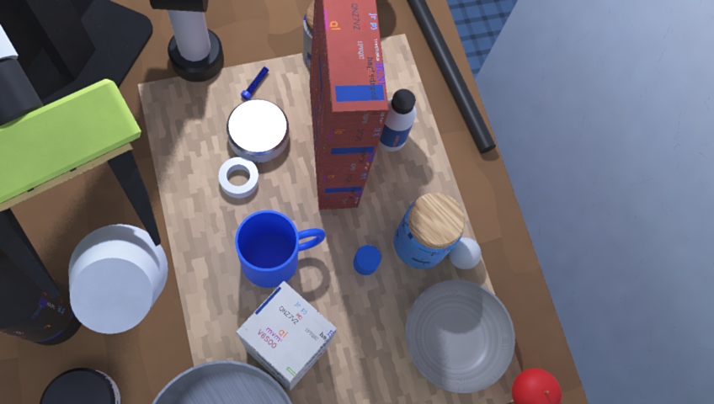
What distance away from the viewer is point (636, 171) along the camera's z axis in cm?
109.3

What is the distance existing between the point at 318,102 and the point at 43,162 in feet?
1.17

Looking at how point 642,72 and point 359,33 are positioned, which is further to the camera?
point 642,72

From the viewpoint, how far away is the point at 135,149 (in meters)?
0.89

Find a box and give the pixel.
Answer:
(345, 98)

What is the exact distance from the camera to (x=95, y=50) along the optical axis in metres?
0.92

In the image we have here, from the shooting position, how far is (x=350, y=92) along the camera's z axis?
61.6 cm

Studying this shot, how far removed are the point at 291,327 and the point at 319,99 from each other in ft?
0.90

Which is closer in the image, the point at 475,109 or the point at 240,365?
the point at 240,365

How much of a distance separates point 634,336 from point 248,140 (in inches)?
32.18

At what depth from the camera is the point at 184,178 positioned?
0.88 metres

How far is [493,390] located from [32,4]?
2.401 ft

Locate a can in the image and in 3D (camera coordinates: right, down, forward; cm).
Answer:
(258, 130), at (-13.5, -9.7, 87.6)

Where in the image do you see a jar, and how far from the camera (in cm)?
[428, 231], 77.1 cm

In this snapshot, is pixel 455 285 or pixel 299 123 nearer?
pixel 455 285

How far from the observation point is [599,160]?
1.20 meters

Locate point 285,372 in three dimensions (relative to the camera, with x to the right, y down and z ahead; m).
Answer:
(-0.071, 0.168, 0.634)

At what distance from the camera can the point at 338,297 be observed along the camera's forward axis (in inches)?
33.42

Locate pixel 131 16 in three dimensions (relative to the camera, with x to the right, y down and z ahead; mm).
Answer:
(-330, -272, 944)

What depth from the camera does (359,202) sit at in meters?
0.90
